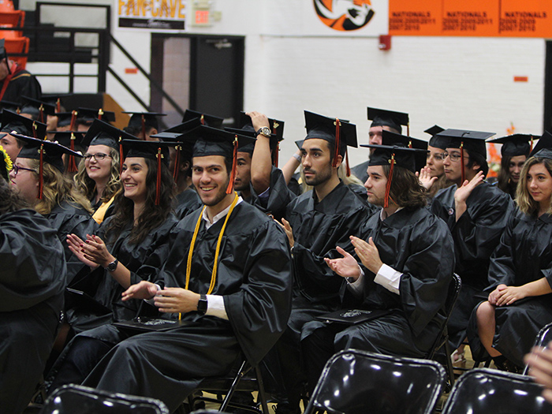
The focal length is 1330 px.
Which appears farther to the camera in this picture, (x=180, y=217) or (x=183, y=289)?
(x=180, y=217)

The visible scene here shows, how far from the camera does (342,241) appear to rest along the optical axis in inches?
334

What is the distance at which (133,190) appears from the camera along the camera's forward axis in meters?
8.32

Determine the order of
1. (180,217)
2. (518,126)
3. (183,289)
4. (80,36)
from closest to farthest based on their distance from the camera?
1. (183,289)
2. (180,217)
3. (518,126)
4. (80,36)

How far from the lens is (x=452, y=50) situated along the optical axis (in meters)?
19.1

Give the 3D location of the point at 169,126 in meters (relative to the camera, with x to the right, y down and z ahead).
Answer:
(-1.78, -1.34, 22.09)

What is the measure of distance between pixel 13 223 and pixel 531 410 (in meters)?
2.83

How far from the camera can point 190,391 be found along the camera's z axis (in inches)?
249

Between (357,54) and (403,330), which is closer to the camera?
(403,330)

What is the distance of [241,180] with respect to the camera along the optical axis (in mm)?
9430

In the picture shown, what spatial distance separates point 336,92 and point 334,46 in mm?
703

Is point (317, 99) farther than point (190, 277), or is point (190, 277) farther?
point (317, 99)

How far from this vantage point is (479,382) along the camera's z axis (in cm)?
471

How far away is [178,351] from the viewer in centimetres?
630

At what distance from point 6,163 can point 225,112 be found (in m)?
15.6

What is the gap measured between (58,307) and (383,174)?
2.28 m

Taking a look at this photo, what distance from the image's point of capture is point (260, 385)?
6.72m

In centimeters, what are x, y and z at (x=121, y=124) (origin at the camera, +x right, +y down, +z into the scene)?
(-245, -131, 2103)

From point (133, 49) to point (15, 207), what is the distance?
49.5 ft

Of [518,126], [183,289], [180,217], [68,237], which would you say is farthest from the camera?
[518,126]

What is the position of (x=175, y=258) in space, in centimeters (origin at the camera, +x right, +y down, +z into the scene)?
(-56, 28, 732)

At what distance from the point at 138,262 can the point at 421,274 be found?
69.5 inches

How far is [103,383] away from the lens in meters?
5.98
